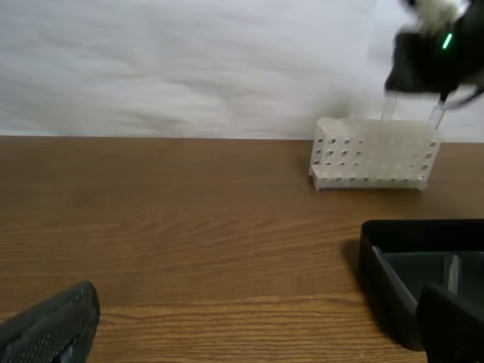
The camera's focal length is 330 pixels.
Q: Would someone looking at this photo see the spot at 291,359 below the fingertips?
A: yes
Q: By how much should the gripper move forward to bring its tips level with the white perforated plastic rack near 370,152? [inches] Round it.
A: 15 in
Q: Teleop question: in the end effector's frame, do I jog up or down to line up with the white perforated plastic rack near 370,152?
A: down
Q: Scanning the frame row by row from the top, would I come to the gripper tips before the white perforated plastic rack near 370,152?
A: no
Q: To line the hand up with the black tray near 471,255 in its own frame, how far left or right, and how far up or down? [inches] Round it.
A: right 10 in, down 7 in
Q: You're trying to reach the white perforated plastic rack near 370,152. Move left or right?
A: right
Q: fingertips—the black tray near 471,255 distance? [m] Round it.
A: 0.38 m
